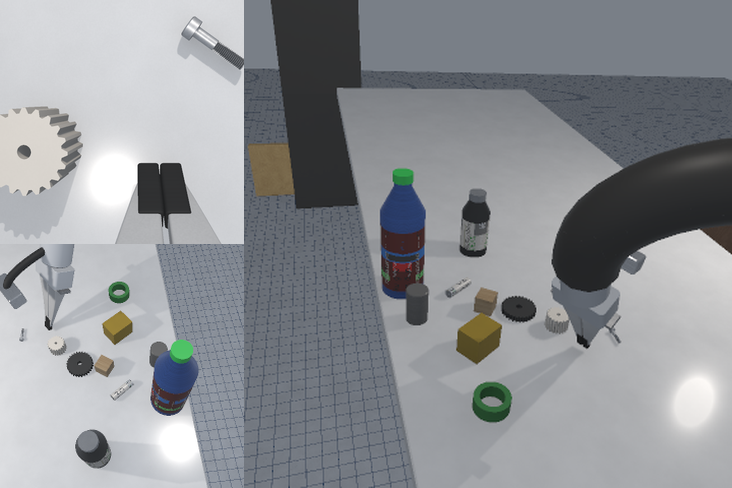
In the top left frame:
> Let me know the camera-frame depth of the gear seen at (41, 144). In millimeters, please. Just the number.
122
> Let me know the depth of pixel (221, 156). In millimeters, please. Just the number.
136
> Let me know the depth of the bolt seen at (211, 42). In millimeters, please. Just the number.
127
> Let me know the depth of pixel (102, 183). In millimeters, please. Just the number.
144
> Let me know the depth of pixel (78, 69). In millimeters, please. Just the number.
142
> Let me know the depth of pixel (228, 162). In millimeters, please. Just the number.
136
